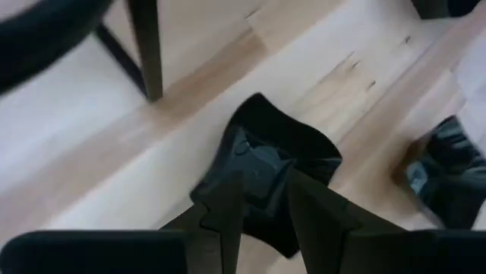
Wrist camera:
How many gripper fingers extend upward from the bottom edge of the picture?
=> There are two gripper fingers.
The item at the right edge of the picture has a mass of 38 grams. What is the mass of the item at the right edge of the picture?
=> 38 grams
The spot near (291, 148) is to the right of the end effector, true? Write 1 for yes and 0 for no.
=> 1
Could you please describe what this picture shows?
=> The picture shows a dark gripper above a light wooden surface, with a black, roughly square object in the middle and other dark objects near the edges.
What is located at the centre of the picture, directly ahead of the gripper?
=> A black, roughly square object with curved edges
